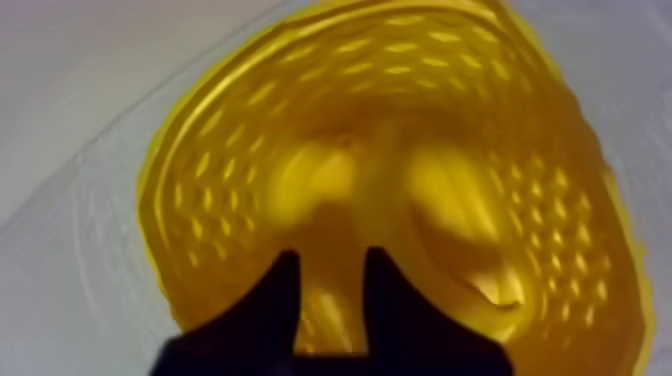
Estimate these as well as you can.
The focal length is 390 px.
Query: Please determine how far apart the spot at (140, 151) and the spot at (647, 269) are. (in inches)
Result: 15.5 inches
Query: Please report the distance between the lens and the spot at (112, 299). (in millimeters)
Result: 270 millimeters
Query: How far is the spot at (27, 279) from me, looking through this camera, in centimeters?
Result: 29.0 centimeters
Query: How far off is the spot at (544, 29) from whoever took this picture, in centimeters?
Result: 24.1 centimeters
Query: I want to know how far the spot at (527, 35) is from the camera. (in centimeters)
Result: 24.2 centimeters
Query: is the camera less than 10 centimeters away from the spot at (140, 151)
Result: No
